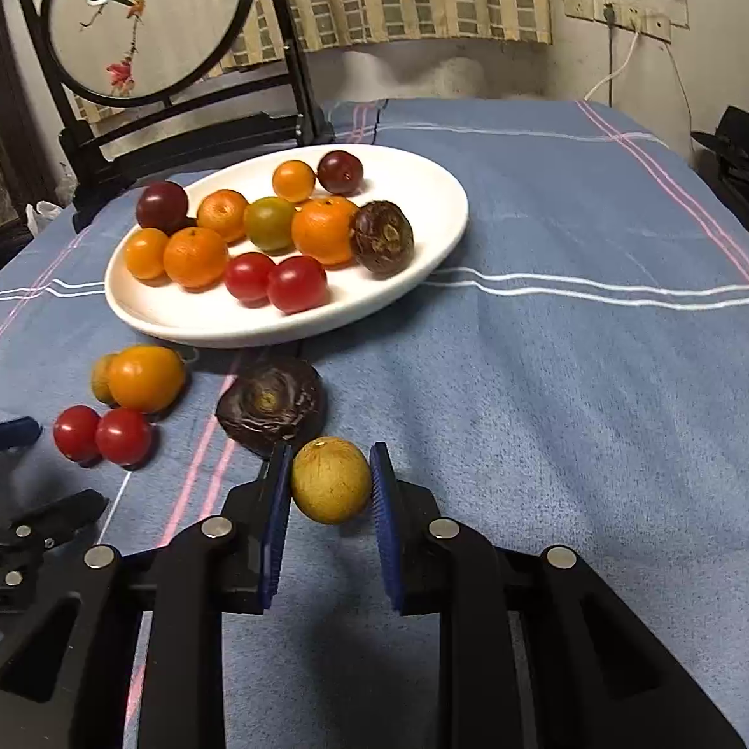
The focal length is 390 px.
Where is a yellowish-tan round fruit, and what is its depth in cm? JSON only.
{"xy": [330, 480], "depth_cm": 10.6}
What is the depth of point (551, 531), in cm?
11.3
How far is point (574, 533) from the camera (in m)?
0.109
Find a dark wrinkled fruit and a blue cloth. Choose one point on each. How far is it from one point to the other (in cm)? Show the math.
Dark wrinkled fruit: at (273, 403), depth ≈ 15.8 cm
Blue cloth: at (592, 382), depth ≈ 15.1 cm
Difference in the image plane ≈ 14.3 cm
Depth difference = 15.8 − 15.1 = 0.7 cm
Total distance = √(difference in the image plane² + depth difference²) = √(14.3² + 0.7²) = 14.3 cm
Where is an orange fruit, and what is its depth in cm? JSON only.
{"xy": [196, 253], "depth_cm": 22.9}
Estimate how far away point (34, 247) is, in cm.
44.2
